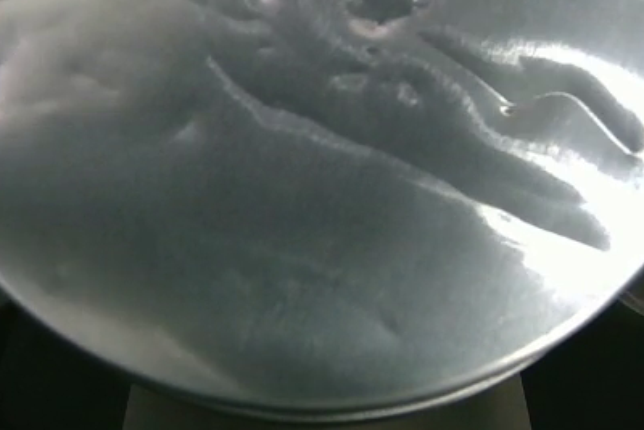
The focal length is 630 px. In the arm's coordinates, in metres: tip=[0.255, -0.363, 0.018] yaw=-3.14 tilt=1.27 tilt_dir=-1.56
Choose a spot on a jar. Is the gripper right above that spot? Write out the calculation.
Jar: pixel (314, 78)
Spot straight below the gripper: (326, 207)
Gap right in the image ≈ 0.005 m
Gap up in the image ≈ -0.012 m (measured parallel to the ground, though from here the point appears above the landing spot)
Image right, in the arm's axes = (cos(yaw), sin(yaw)) = (cos(-3.14), sin(-3.14)) = (-1.000, -0.002)
Image up, in the arm's axes = (-sin(yaw), cos(yaw)) = (0.002, -1.000)
Move = gap right × image right + gap up × image up = 0.005 × (-1.000, -0.002) + (-0.012) × (0.002, -1.000) = (-0.005, 0.012) m
Target = tip + move = (0.255, -0.363) + (-0.005, 0.012) = (0.250, -0.351) m
Length of the move = √((-0.005)² + 0.012²) = 0.013 m
Lined up (within 0.02 m)? 0.013 < 0.02, so yes
